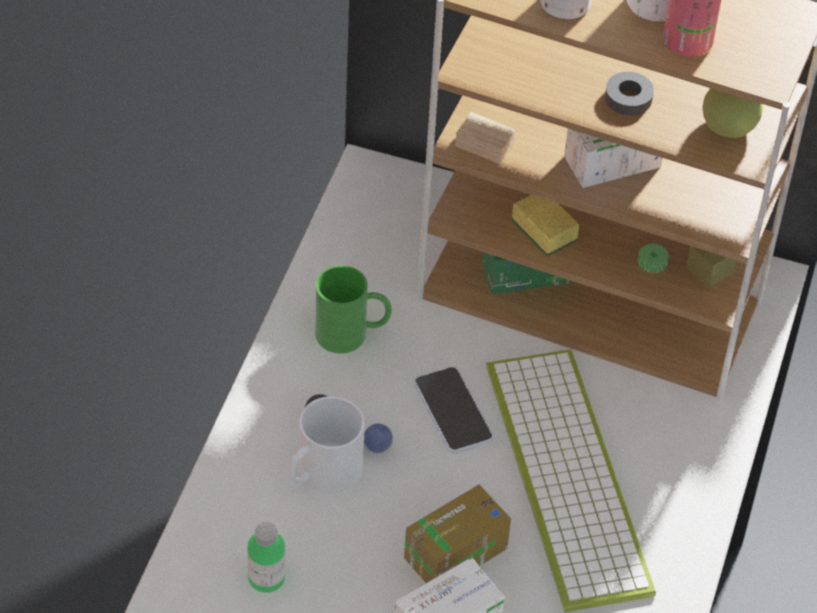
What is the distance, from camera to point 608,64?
3285mm

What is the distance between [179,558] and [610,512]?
0.601m

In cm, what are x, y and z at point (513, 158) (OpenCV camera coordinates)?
(14.8, -20.7, 336.9)

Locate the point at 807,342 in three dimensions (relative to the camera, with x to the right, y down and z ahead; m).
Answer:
(0.764, 0.069, 4.597)

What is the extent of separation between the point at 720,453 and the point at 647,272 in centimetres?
28.0

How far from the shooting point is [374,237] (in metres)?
3.679

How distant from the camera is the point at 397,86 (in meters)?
3.698

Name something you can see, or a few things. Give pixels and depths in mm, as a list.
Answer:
- cube (709, 266): 3396 mm
- keyboard (569, 481): 3378 mm

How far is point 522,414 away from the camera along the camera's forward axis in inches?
136.00

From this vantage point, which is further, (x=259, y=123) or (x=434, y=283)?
(x=259, y=123)

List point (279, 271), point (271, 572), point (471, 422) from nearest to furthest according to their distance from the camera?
point (271, 572) < point (471, 422) < point (279, 271)

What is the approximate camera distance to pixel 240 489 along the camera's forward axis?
3.367m

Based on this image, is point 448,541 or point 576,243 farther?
point 576,243

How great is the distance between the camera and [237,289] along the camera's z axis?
4.623 m

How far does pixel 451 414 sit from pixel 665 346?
1.129 feet

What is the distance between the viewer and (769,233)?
137.75 inches

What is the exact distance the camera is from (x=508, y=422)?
135.57 inches

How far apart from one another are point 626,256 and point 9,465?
1403 millimetres
